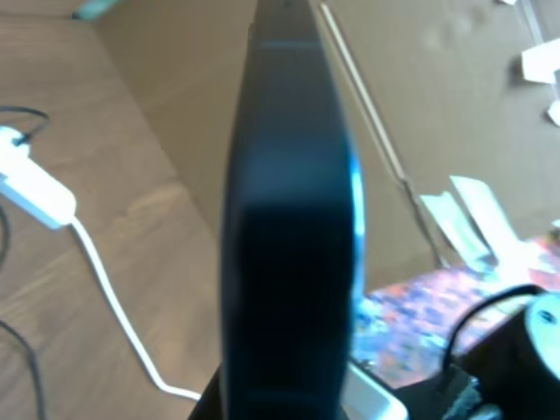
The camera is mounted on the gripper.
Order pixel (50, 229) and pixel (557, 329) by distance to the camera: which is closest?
Looks like pixel (557, 329).
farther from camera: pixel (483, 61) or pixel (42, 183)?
My answer is pixel (483, 61).
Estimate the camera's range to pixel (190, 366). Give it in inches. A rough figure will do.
Depth: 31 in.
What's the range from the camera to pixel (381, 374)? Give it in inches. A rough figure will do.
It's about 45 in away.
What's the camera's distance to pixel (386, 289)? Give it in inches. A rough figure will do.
42 in or so.
